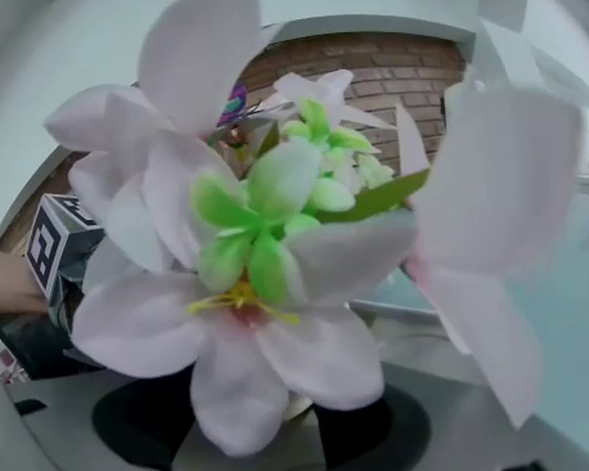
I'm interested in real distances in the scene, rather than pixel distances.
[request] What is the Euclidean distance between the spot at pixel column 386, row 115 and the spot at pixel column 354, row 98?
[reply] 4.9in.
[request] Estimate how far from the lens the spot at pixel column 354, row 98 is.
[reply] 23.4in.
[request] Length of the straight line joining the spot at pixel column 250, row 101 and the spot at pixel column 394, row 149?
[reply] 19.9in.
